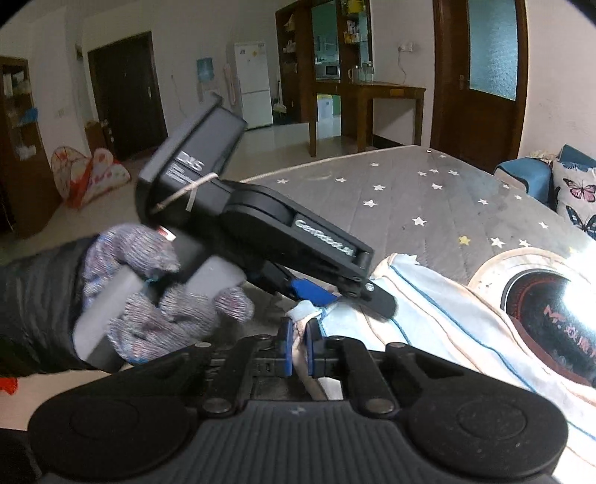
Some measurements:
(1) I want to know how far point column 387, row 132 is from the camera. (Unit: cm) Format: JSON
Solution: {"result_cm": 258.3}
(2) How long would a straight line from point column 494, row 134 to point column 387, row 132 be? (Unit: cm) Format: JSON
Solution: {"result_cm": 119.5}
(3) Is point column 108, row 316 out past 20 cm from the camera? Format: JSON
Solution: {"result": false}
